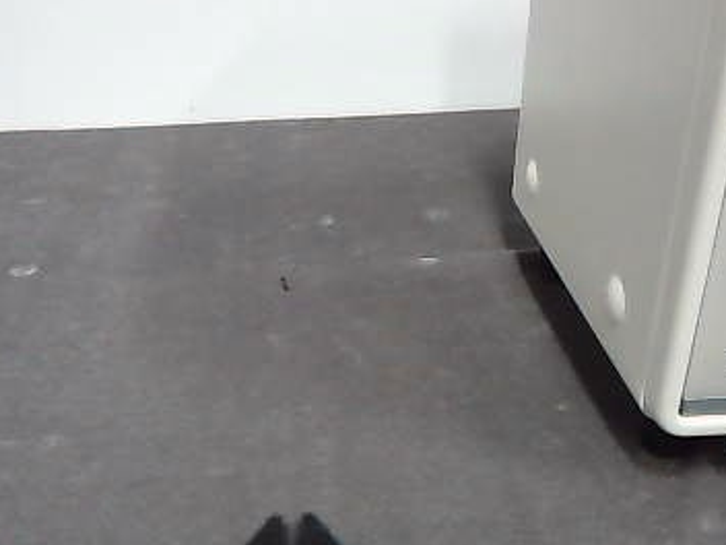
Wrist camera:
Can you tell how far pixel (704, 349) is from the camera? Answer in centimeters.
Depth: 31.6 cm.
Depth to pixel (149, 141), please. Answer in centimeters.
69.9 cm, roughly.
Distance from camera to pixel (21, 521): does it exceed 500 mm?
No
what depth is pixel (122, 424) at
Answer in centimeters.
Close to 37.5 cm.
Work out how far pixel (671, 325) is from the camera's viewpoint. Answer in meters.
0.314 m, roughly.
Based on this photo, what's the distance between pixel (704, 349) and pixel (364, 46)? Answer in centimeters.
They're about 47.0 cm apart.
